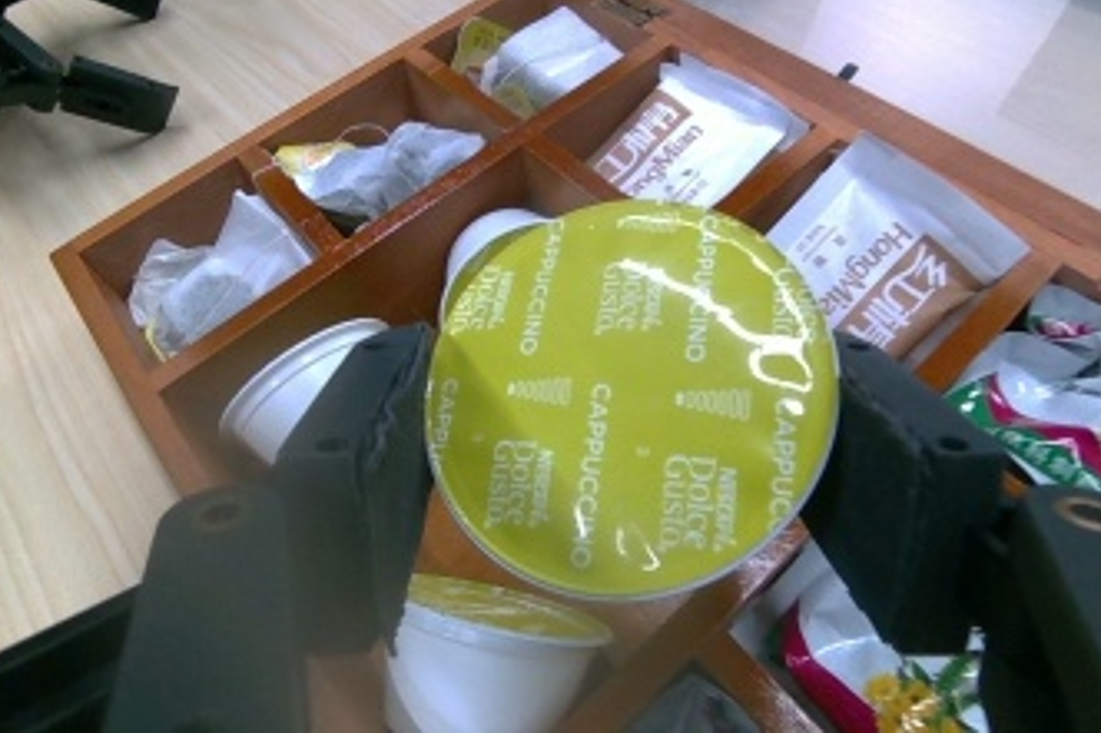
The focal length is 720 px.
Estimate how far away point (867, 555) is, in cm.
7.9
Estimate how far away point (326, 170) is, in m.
0.214
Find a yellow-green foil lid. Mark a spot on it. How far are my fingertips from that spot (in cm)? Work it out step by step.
Where the fingertips would meet: at (603, 376), depth ≈ 11.2 cm
Yellow-green foil lid: at (631, 406), depth ≈ 8.4 cm
Forward = object depth - fingertip depth = 8.4 - 11.2 = -2.8 cm
Right of the fingertips ≈ 0.1 cm
Down from the fingertips ≈ 0.2 cm
Total distance = √(forward² + right² + down²) = √((-2.8)² + 0.1² + 0.2²) = 2.8 cm
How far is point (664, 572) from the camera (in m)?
0.079
